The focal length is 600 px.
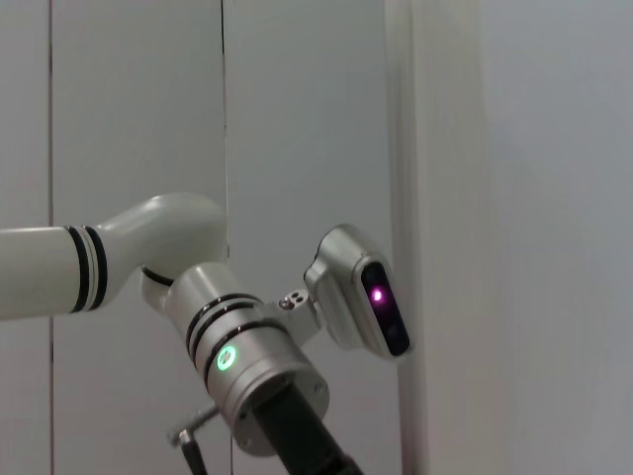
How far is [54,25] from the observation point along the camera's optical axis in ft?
4.455

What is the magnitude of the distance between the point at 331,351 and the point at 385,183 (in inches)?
16.00

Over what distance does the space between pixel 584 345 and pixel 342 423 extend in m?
0.834

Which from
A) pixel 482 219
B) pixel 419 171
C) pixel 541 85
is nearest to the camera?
pixel 541 85

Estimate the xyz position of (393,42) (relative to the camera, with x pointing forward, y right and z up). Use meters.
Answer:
(1.343, 0.155, 0.440)

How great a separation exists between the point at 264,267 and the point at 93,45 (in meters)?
0.634

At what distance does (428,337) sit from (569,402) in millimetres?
479

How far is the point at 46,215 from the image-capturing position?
1369 millimetres

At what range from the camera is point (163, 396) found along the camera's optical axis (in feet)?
4.577

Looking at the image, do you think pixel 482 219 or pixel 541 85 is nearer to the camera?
pixel 541 85

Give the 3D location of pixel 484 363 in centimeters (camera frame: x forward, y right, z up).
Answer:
(90.8, 24.2, -18.8)

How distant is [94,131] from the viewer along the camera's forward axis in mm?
1374

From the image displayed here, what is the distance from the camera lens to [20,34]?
1352 mm

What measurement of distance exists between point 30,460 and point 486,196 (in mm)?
1154

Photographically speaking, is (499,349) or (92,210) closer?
(499,349)

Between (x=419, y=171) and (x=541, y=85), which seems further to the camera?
(x=419, y=171)

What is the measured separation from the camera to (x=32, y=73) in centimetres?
135.9

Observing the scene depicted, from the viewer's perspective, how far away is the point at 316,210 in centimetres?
136.8

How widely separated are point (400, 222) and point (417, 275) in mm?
172

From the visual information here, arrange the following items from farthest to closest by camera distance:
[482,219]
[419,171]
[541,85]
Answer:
[419,171], [482,219], [541,85]

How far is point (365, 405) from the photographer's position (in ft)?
4.569

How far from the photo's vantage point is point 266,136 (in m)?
1.367

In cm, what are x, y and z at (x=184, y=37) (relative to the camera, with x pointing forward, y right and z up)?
(137.6, -31.7, 46.1)
